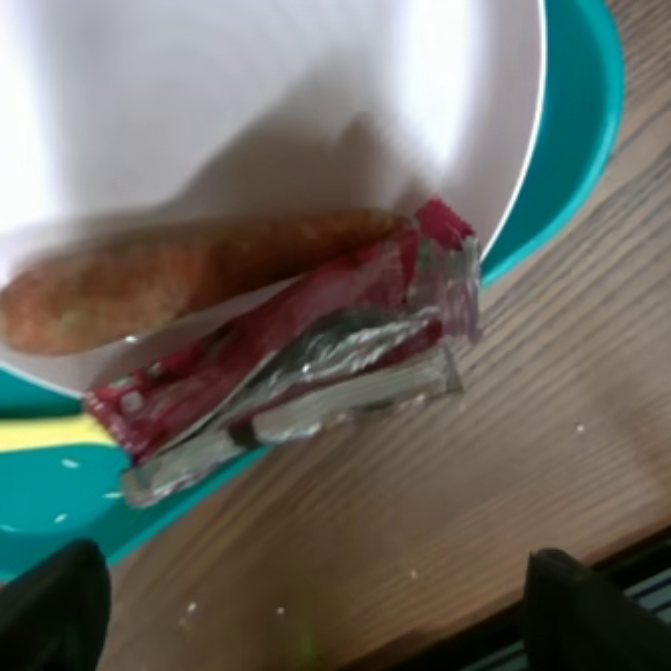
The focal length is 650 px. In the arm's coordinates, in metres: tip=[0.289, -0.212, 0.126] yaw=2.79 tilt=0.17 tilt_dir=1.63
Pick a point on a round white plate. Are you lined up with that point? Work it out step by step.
Round white plate: at (12, 120)
Where the gripper would land: (290, 244)
Offset right in the picture ≈ -0.072 m
Offset up in the picture ≈ 0.032 m
Picture right, in the arm's axes = (cos(yaw), sin(yaw)) = (cos(2.79), sin(2.79)) = (-0.939, 0.344)
Picture up, in the arm's axes = (-sin(yaw), cos(yaw)) = (-0.344, -0.939)
Move = offset right * picture right + offset up * picture up = -0.072 * (-0.939, 0.344) + 0.032 * (-0.344, -0.939) = (0.057, -0.055) m
Goal = tip + move = (0.289, -0.212) + (0.057, -0.055) = (0.346, -0.267) m
Distance to move = sqrt(0.057^2 + (-0.055)^2) = 0.079 m
Lined up (within 0.02 m)? 0.079 >= 0.02, so no
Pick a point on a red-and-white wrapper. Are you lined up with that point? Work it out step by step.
Red-and-white wrapper: at (331, 355)
Where the gripper would land: (290, 244)
Offset right in the picture ≈ 0.009 m
Offset up in the picture ≈ -0.010 m
Picture right, in the arm's axes = (cos(yaw), sin(yaw)) = (cos(2.79), sin(2.79)) = (-0.939, 0.344)
Picture up, in the arm's axes = (-sin(yaw), cos(yaw)) = (-0.344, -0.939)
Move = offset right * picture right + offset up * picture up = 0.009 * (-0.939, 0.344) + (-0.010) * (-0.344, -0.939) = (-0.005, 0.012) m
Goal = tip + move = (0.289, -0.212) + (-0.005, 0.012) = (0.284, -0.200) m
Distance to move = sqrt((-0.005)^2 + 0.012^2) = 0.013 m
Lined up (within 0.02 m)? 0.013 < 0.02, so yes
